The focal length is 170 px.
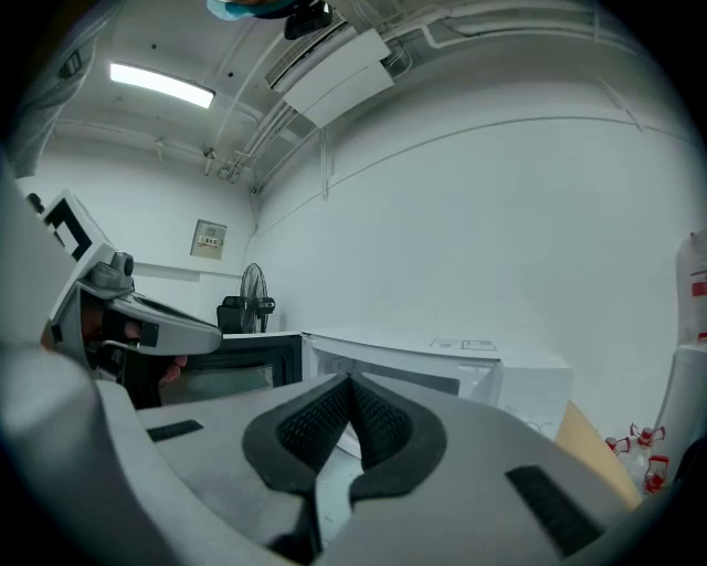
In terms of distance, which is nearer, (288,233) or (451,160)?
(451,160)

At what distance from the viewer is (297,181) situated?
5.567ft

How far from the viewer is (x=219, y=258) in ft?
6.49

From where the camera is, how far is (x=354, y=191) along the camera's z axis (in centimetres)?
115.4

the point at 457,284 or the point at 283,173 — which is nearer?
the point at 457,284

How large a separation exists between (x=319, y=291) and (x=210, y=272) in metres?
1.87

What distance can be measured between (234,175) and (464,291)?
312.0 centimetres

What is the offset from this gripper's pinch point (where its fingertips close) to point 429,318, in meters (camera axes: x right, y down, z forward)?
(0.377, 0.094, 0.658)

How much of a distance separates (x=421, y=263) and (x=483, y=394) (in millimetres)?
741

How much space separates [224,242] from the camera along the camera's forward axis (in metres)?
2.03

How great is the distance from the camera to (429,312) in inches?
30.22

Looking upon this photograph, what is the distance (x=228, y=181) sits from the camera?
1.98m

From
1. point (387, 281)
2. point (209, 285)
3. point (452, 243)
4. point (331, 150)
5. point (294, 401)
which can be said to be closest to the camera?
point (294, 401)

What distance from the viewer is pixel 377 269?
0.97 meters

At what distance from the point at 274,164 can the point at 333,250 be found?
1.94m

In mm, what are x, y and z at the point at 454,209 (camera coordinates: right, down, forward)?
(515, -402, 725)

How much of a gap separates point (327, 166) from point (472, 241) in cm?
146.2

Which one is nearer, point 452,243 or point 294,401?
point 294,401

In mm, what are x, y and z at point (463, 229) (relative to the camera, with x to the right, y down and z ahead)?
(532, -287, 696)

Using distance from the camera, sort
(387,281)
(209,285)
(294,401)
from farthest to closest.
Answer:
(209,285) → (387,281) → (294,401)

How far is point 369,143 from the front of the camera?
112.0 cm

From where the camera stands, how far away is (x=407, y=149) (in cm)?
91.1

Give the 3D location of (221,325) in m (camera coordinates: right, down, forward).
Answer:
(-1.729, 0.483, 1.838)

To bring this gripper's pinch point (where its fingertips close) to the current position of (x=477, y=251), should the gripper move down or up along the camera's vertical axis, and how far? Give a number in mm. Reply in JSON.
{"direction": "up", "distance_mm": 224}

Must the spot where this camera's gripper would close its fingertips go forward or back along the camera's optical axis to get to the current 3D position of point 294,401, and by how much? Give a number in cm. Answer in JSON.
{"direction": "back", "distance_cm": 3.6}

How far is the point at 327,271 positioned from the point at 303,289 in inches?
12.29

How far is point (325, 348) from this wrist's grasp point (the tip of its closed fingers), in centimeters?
21.0
